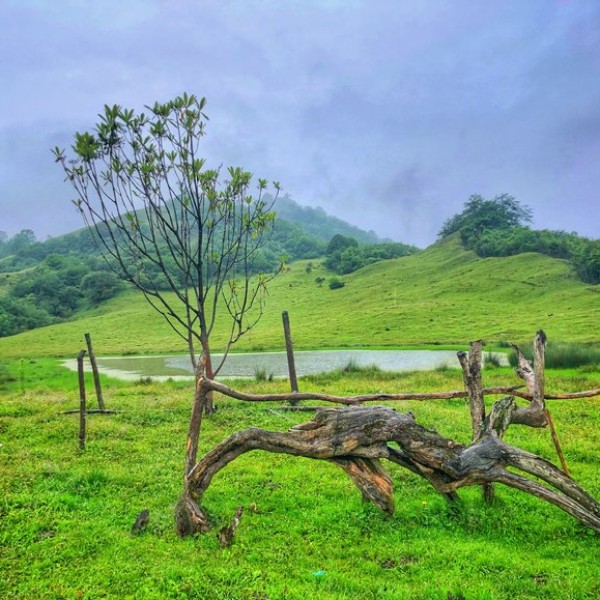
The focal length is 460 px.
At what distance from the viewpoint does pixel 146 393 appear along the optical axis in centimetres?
2067

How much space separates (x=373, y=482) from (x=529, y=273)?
69.9 metres

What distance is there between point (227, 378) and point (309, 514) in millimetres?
19460

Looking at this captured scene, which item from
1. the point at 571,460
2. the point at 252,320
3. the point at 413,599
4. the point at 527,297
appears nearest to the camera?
the point at 413,599

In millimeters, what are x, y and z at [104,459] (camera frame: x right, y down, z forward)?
(-4634, 3781, 10789)

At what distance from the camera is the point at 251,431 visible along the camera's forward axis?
7109 millimetres

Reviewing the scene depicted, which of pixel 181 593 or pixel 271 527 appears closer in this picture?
pixel 181 593

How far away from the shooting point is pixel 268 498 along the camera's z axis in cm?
816

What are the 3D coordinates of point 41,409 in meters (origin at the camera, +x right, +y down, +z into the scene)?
(-8.97, 3.80, 15.79)

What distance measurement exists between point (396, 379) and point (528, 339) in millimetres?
18799

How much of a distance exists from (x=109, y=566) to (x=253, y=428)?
2606 mm

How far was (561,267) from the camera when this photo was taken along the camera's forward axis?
66188 mm

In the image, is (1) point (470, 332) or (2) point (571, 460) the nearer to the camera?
(2) point (571, 460)

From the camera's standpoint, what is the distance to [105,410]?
15359 mm

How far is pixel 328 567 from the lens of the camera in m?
5.90

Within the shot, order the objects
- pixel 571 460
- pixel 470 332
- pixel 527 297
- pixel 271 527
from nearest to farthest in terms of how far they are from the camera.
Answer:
pixel 271 527 < pixel 571 460 < pixel 470 332 < pixel 527 297

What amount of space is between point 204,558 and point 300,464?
4.06 m

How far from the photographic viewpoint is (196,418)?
7297mm

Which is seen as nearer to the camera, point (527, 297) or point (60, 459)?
point (60, 459)

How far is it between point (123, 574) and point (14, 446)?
772 centimetres

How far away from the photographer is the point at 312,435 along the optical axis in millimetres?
6879

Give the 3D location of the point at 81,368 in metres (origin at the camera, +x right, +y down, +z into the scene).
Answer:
(-6.44, 2.02, 13.41)

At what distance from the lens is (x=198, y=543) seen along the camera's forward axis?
6.59 m
